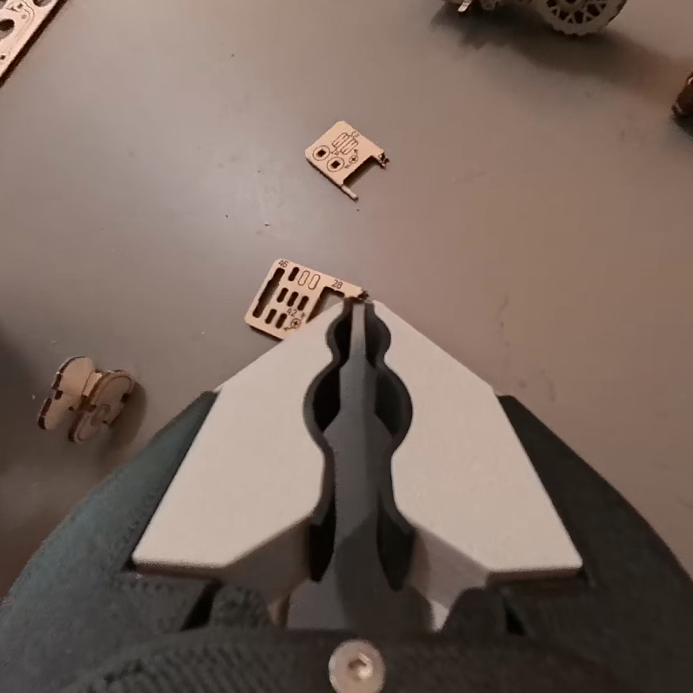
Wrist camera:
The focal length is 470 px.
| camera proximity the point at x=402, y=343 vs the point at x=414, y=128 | The point at x=402, y=343. |
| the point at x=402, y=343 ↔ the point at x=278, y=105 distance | 151 millimetres. |
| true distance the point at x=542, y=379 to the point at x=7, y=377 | 207 millimetres. |
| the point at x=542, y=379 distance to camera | 145 millimetres. |
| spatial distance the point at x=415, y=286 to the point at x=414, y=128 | 70 millimetres. |
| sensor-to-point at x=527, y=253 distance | 159 millimetres. |
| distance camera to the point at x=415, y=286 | 165 millimetres. |
